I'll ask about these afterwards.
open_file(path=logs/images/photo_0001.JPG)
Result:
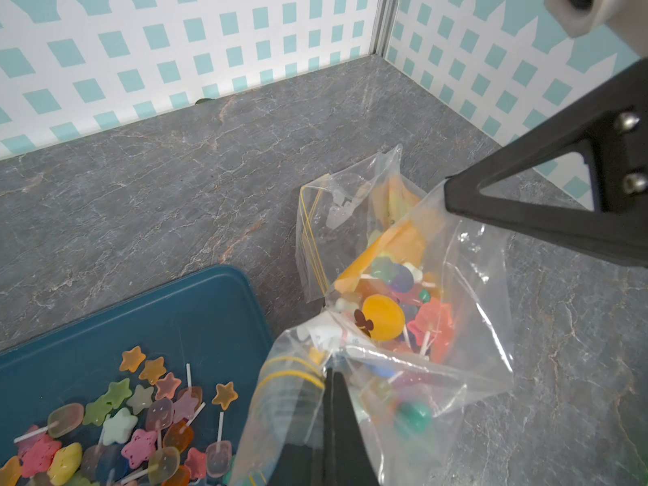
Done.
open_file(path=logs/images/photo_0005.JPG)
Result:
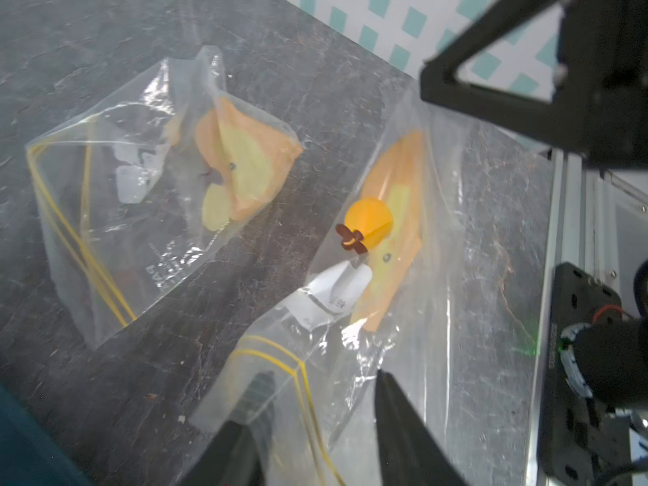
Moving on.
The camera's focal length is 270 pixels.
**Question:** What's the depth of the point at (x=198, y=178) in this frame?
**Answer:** 252 mm

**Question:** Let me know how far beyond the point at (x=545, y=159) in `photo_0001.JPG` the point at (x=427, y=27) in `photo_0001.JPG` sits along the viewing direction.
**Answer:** 438 mm

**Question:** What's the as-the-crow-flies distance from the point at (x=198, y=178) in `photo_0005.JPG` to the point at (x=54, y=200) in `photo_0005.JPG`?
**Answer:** 108 mm

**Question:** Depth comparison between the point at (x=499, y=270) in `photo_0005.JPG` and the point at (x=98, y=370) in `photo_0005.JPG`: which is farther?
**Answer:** the point at (x=499, y=270) in `photo_0005.JPG`

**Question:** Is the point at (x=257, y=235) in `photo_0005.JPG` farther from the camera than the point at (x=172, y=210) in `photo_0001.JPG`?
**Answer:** no

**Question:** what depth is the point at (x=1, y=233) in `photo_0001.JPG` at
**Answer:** 319 mm

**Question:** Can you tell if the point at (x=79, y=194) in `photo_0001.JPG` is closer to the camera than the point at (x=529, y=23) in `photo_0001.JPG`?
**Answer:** yes

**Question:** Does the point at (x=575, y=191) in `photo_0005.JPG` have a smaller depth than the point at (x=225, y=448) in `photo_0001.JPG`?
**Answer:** no

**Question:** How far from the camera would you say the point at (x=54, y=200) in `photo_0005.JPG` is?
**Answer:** 215 mm

